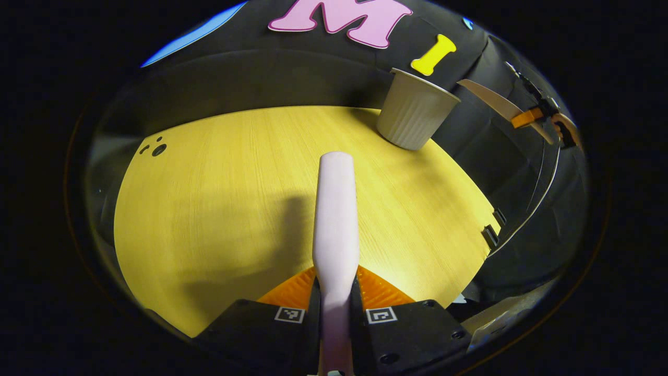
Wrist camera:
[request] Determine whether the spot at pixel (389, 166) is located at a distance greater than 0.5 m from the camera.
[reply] No
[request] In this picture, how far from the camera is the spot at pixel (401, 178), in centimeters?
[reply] Roughly 30.5 cm.
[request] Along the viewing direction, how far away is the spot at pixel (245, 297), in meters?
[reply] About 0.131 m.
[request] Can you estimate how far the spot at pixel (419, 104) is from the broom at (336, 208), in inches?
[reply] Straight line: 13.1 in.
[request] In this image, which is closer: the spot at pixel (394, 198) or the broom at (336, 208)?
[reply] The broom at (336, 208), by the look of it.
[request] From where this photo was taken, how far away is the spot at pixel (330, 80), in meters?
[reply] Roughly 0.363 m from the viewpoint.
